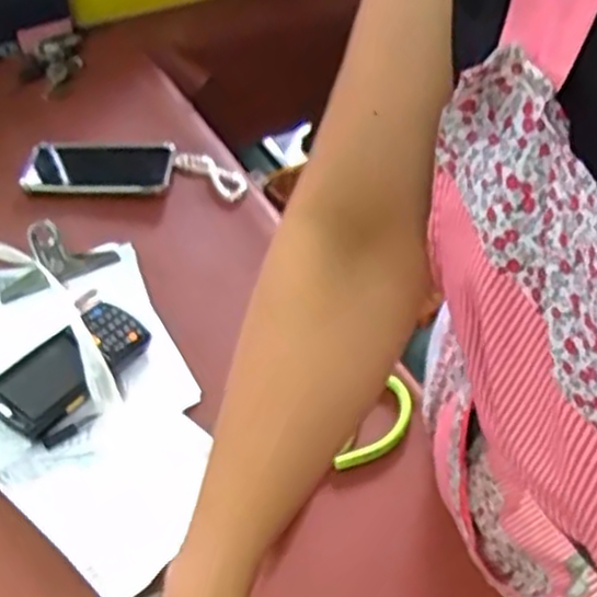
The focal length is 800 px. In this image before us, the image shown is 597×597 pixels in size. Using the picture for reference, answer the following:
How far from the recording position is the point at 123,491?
63.4cm

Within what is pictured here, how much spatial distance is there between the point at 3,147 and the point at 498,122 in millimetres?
877

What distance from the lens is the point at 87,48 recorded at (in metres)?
1.09

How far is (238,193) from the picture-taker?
0.89 m

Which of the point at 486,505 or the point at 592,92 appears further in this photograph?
the point at 486,505

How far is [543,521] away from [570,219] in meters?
0.23

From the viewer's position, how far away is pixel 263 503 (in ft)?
1.39

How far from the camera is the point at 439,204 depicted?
30.8 cm

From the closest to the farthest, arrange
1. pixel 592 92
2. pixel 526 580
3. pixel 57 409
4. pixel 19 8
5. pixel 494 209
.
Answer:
pixel 592 92
pixel 494 209
pixel 526 580
pixel 57 409
pixel 19 8

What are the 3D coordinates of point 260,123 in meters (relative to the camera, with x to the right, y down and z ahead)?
(-0.062, -0.279, 1.291)

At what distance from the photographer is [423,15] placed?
0.31 m

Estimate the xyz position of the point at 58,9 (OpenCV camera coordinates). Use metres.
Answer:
(-0.323, -0.389, 1.086)

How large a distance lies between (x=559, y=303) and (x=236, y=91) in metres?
1.05

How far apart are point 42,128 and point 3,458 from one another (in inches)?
19.90

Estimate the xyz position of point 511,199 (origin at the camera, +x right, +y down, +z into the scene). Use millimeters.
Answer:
(67, -31, 257)

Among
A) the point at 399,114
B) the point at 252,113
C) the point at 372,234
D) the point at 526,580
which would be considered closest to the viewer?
the point at 399,114

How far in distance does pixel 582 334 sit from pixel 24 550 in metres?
0.49

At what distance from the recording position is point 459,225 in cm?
31.1

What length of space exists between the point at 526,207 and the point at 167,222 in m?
0.64

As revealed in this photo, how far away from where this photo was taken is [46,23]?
107.6cm

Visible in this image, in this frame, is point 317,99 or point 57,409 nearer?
point 57,409

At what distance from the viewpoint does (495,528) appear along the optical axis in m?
0.43

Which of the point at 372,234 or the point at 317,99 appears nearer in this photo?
the point at 372,234
